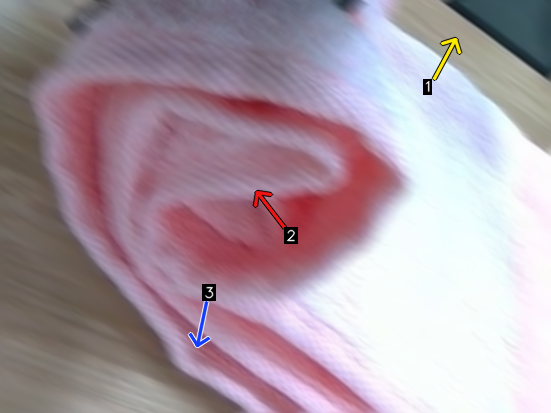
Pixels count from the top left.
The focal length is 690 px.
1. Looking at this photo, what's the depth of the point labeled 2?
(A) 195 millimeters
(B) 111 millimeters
(B)
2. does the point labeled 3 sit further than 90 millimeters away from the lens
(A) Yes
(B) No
(A)
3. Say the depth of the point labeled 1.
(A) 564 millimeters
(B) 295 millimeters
(B)
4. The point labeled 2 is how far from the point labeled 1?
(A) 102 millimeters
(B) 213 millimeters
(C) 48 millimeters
(B)
